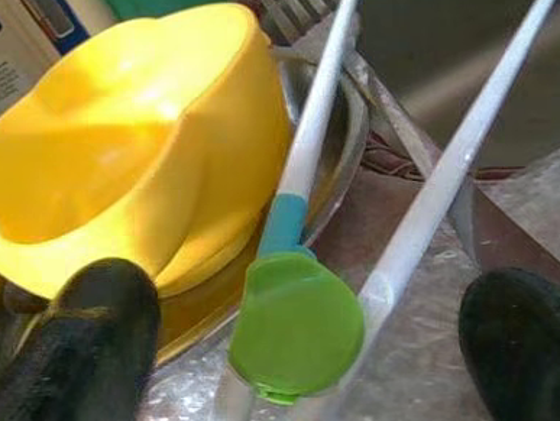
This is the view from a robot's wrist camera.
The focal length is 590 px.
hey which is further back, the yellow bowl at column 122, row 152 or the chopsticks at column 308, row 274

The yellow bowl

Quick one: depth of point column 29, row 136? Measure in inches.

8.3 in

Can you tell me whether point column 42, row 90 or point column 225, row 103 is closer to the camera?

Point column 225, row 103

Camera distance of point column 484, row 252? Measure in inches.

4.7 in

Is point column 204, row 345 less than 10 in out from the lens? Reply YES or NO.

YES

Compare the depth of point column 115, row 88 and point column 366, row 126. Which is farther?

Point column 115, row 88

